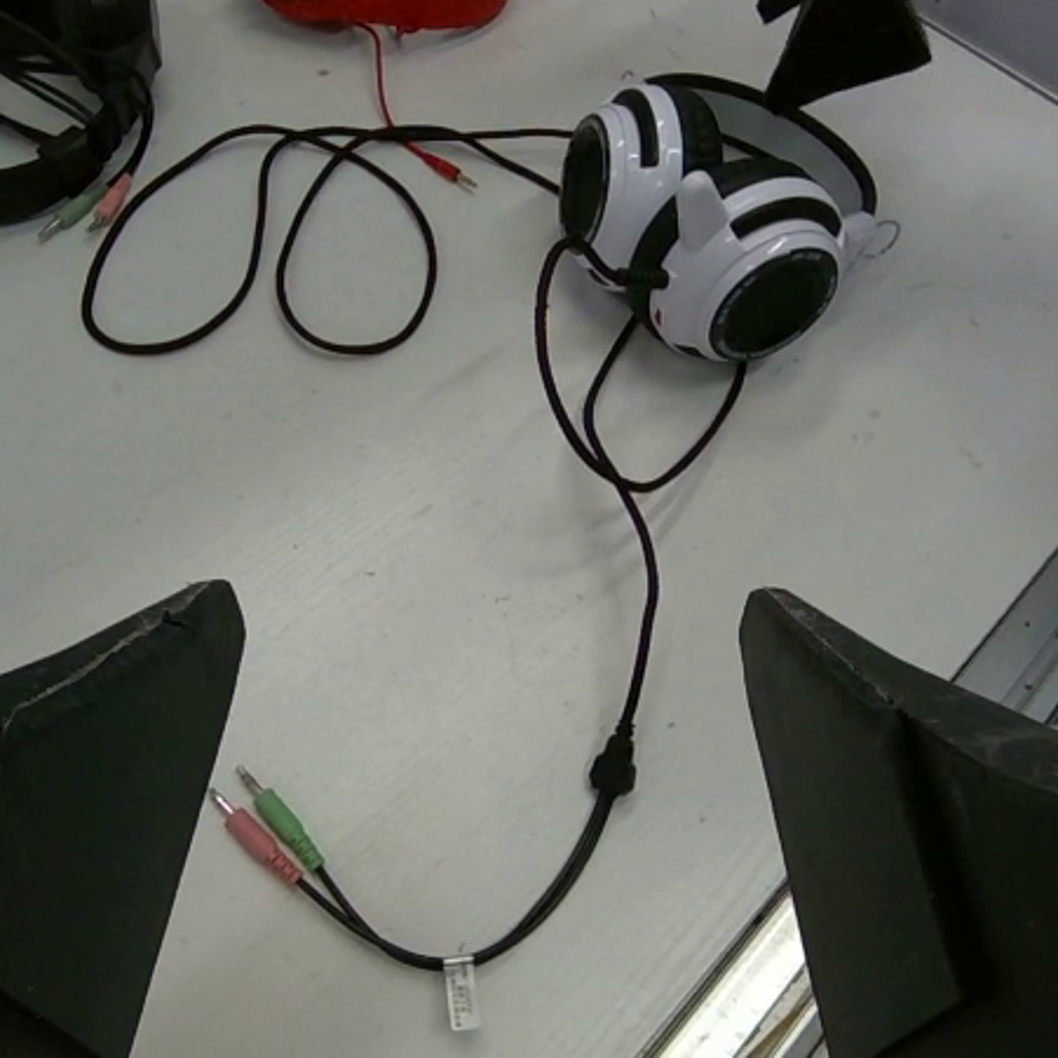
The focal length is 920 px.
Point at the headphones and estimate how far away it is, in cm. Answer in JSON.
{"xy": [749, 242], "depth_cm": 39.8}
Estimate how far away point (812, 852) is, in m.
0.114
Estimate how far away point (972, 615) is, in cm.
41.6
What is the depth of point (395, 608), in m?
0.385
